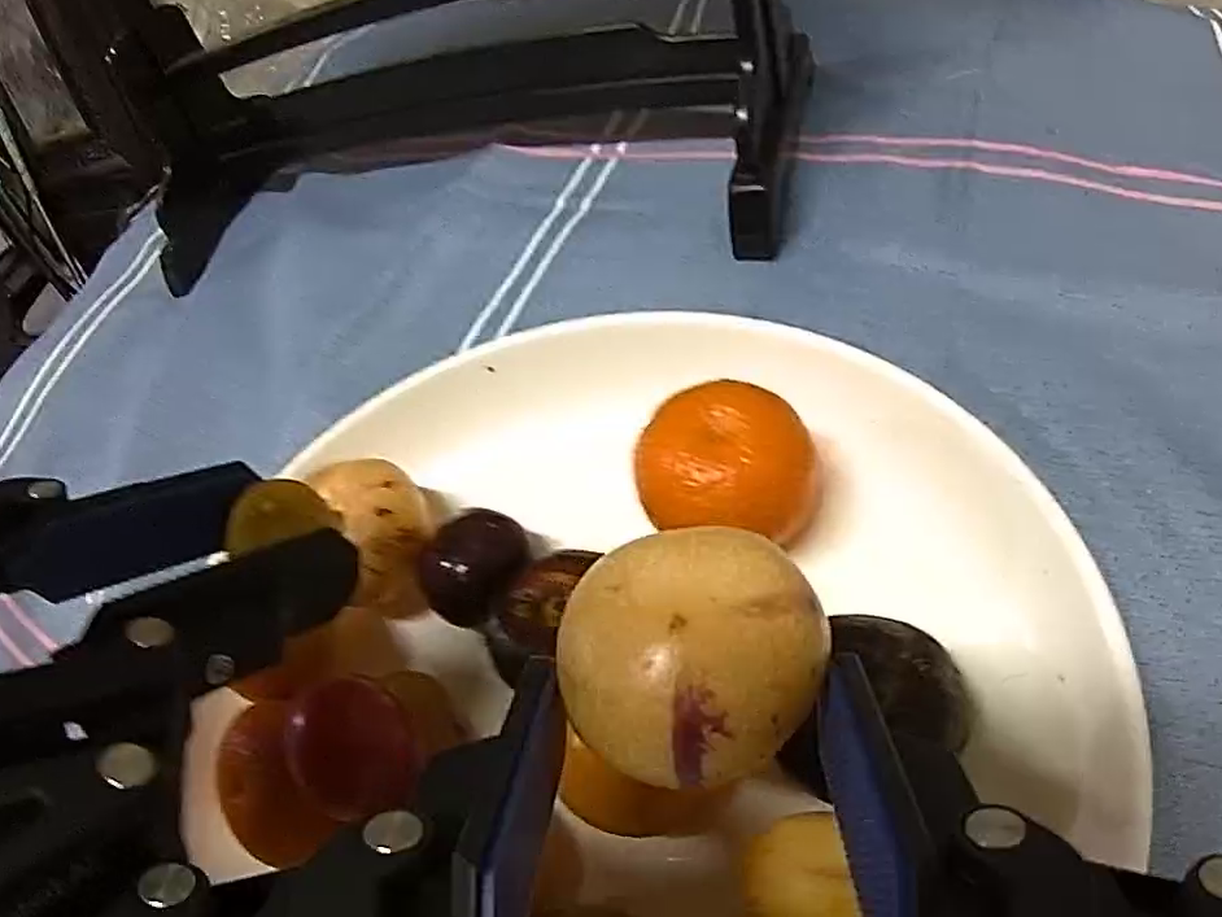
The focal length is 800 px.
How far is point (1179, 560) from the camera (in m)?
0.179
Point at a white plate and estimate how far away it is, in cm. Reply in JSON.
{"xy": [1073, 592], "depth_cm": 16.1}
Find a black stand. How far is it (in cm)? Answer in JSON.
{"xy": [502, 60], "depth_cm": 32.0}
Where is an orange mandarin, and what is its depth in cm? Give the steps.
Pixel: (725, 462)
Endpoints: (633, 447), (818, 469)
Size in the image = √((818 - 633)² + (469 - 447)²) = 186 px
Physical size ≈ 4.6 cm
Distance from the camera = focal length · physical size / size in the image = 800 · 4.6 / 186 = 19.8 cm
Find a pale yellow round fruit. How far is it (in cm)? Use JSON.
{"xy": [693, 656], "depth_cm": 10.2}
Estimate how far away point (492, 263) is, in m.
0.318
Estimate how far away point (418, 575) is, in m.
0.204
